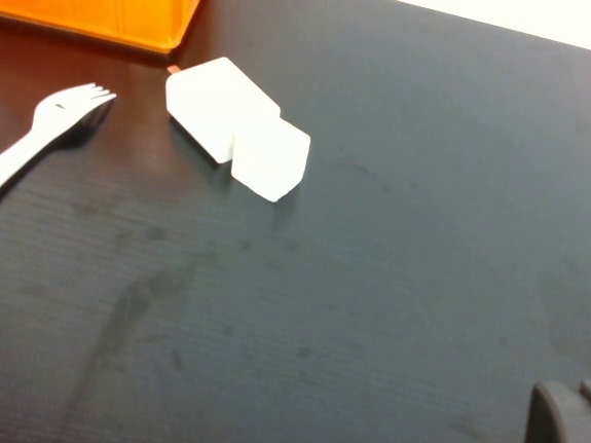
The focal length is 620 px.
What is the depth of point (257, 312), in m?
0.307
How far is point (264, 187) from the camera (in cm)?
34.8
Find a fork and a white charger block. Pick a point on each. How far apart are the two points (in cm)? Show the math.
Fork: at (74, 107), depth ~ 35.5 cm
White charger block: at (216, 102), depth ~ 35.1 cm
Gap in the image plane ~ 8.1 cm
Depth gap = 35.5 - 35.1 = 0.4 cm
Distance = sqrt(gap in the image plane**2 + depth gap**2) = sqrt(8.1**2 + 0.4**2) = 8.1 cm
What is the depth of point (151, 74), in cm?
39.7
